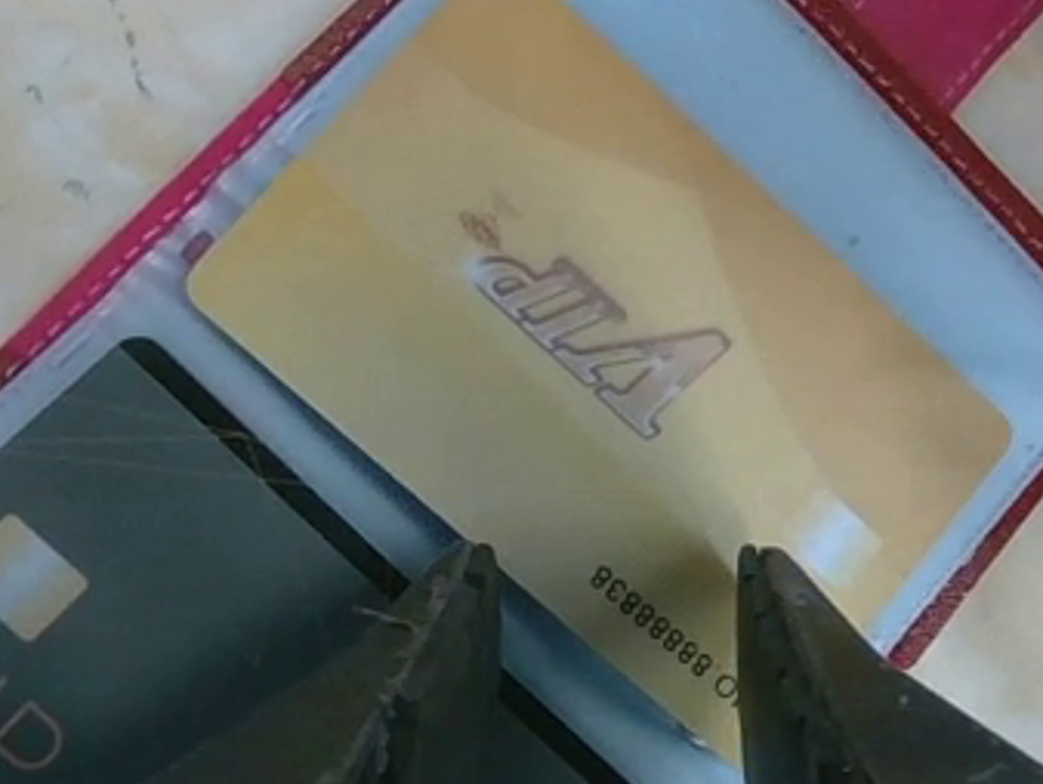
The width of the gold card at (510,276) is 2 in.
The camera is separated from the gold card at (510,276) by 6 in.
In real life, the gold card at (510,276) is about 4 in long.
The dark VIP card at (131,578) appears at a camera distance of 6 in.
